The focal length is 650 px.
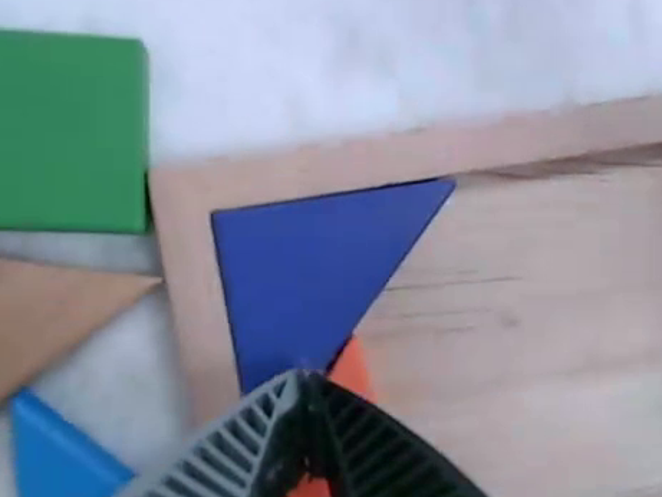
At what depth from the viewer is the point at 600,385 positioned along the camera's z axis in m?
0.14

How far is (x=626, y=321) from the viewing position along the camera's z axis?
5.39 inches

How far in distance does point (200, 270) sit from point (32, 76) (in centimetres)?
4.5

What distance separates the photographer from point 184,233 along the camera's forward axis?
12.3cm

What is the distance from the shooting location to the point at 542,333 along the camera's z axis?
0.14m

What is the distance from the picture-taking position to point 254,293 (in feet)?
0.41

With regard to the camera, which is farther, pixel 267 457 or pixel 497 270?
pixel 497 270

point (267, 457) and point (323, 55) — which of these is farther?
point (323, 55)

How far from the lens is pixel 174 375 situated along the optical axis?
5.09 inches

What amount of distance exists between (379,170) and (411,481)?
0.06m

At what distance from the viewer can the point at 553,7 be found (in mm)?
135

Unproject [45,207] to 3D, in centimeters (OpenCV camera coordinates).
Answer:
(-5.1, -0.7, 11.8)

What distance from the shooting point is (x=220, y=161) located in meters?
0.12

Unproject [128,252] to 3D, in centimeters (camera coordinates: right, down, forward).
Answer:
(-3.9, 0.1, 12.7)

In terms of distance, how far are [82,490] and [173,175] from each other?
61 mm

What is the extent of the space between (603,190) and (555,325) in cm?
3.0
